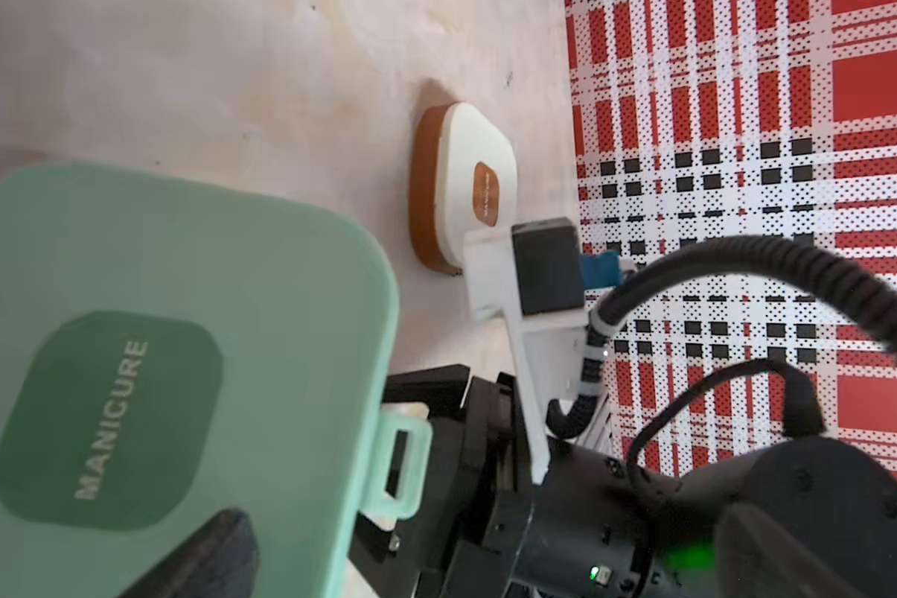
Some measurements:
Lateral offset direction of the lid near [71, 388] relative to the TCP: left or right?
left
Compute the depth of the lid near [71, 388] in camera coordinates. (Unit: millimetres)
100
